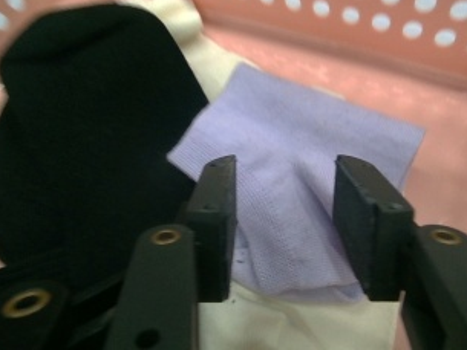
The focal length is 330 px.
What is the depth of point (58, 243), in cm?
14.2
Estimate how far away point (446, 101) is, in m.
0.163
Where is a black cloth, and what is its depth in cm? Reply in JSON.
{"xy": [58, 187], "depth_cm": 14.1}
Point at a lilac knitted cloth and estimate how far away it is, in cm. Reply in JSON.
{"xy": [274, 123], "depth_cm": 13.6}
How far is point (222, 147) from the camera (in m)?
0.130
